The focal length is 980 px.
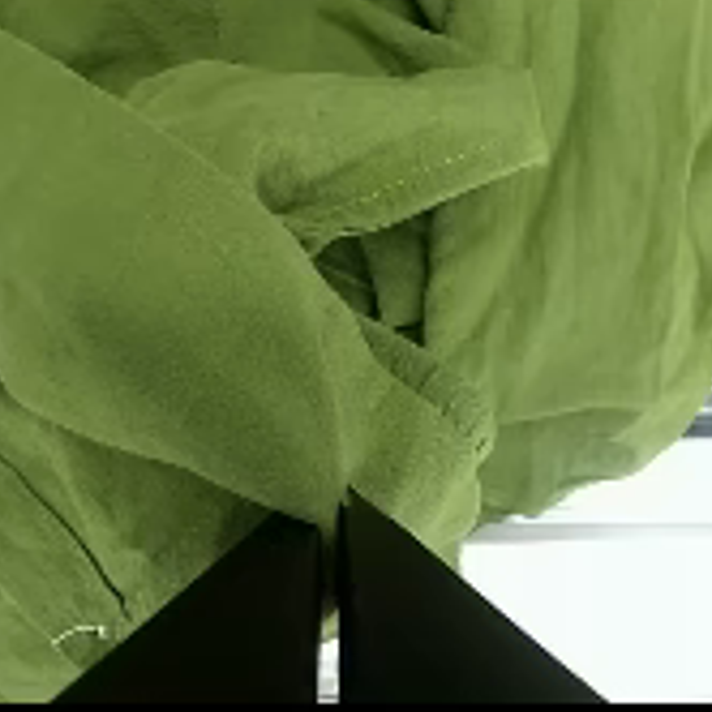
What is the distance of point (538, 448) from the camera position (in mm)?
375

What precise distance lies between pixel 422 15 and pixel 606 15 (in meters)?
0.054

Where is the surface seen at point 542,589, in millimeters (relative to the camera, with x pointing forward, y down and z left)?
(445, 106, -85)

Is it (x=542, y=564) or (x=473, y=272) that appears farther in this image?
(x=542, y=564)

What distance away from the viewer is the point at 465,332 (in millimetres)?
317

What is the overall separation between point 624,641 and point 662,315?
190 millimetres

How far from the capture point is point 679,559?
0.440m

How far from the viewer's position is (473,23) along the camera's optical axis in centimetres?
29.4

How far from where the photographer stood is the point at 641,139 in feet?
0.999

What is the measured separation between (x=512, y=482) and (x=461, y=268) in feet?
0.382

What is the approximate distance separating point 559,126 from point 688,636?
26.4 centimetres

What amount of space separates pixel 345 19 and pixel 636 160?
98 millimetres

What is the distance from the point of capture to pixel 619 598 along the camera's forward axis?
0.446 meters

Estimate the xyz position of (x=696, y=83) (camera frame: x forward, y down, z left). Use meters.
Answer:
(0.306, -0.082, -0.103)

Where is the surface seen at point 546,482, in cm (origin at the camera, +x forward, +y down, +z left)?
(39.4, 5.1, -7.6)

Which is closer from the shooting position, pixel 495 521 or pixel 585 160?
pixel 585 160

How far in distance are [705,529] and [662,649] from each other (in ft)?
0.205

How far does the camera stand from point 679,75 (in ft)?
0.994

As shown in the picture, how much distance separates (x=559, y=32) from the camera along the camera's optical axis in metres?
0.295

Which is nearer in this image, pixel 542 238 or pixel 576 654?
pixel 542 238

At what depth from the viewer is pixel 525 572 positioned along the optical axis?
44.3cm
